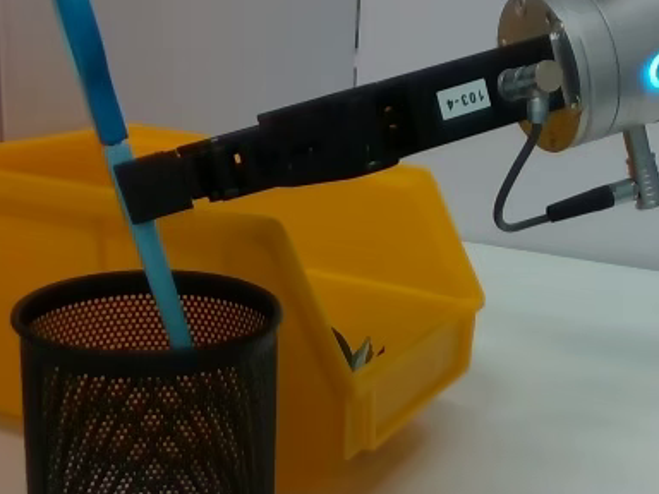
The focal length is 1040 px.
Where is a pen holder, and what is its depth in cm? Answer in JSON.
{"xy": [146, 467], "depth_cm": 31.1}
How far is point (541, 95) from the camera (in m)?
0.331
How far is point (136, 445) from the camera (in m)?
0.307
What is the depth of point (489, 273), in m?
0.770
